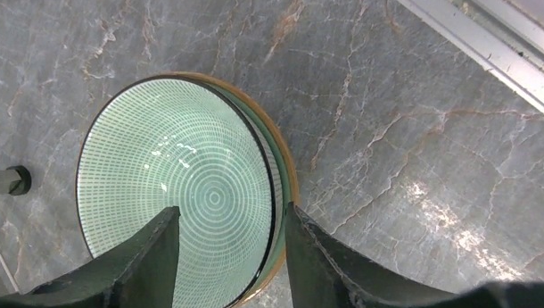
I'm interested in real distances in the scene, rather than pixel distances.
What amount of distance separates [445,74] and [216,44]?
5.19 inches

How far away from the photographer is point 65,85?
0.273 m

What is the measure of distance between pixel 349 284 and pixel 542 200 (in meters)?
0.174

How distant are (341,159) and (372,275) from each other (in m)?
0.145

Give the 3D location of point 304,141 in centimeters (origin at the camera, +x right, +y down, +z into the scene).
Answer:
(1.9, -0.7, 23.0)

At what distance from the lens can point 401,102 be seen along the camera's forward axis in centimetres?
21.7

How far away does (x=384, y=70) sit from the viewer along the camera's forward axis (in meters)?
0.219

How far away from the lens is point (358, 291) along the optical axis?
0.228ft

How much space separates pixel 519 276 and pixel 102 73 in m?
0.280

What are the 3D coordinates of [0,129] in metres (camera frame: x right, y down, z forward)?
(-0.218, -0.020, 0.290)

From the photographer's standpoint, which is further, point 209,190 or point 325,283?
point 209,190

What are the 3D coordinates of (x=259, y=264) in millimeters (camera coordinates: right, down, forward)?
(-5, 45, 156)

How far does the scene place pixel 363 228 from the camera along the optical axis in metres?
0.223

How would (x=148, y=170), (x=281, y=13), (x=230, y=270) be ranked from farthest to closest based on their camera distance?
(x=281, y=13) > (x=148, y=170) > (x=230, y=270)

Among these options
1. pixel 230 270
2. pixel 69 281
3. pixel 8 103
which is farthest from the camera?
pixel 8 103

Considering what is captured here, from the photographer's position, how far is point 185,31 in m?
0.247

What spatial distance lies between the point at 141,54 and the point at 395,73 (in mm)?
161

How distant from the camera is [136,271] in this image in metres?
0.081

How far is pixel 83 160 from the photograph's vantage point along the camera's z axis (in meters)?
0.191

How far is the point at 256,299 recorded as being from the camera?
24.1 centimetres

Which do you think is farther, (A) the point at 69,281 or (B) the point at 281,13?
(B) the point at 281,13

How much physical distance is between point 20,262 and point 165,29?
0.219 metres

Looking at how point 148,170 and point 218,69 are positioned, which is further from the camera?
point 218,69
